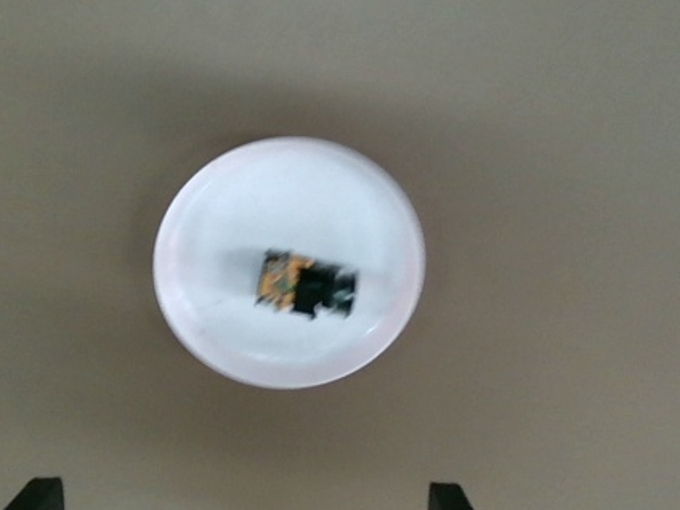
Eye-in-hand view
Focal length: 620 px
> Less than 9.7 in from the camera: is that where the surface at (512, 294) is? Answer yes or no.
No
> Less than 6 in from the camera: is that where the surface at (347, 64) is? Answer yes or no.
No
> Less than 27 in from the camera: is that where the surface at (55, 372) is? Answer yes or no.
Yes
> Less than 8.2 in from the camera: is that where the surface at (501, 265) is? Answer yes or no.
No
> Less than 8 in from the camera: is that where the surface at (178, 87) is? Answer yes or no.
No
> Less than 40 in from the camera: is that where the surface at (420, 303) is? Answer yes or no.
Yes
